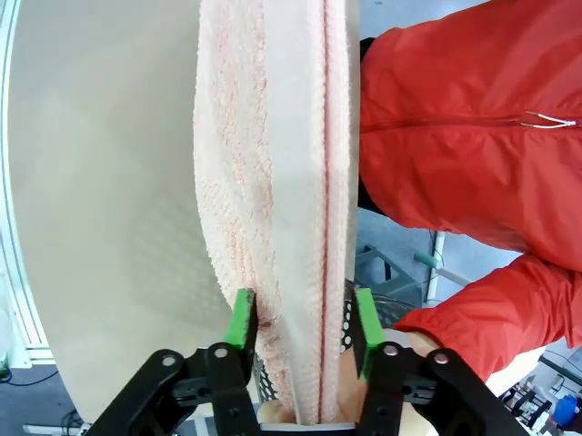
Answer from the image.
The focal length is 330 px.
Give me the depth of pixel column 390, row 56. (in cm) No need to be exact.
It's 49 cm away.
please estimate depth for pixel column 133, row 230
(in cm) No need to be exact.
47 cm, roughly.
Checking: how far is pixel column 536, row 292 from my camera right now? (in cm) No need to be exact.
Estimated at 31 cm.
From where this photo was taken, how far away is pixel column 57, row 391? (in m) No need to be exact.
1.42 m.
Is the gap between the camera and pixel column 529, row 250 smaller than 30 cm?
No
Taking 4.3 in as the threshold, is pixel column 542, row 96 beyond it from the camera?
Yes
